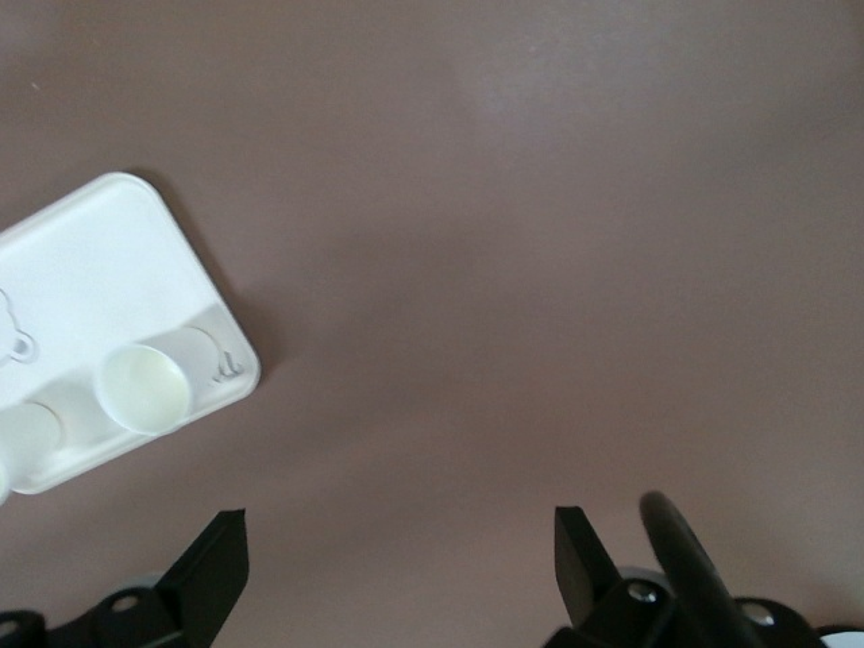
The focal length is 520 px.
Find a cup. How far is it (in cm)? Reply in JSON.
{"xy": [151, 381], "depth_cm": 43.2}
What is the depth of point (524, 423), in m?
0.499
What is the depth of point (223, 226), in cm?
45.3
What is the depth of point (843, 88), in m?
0.403
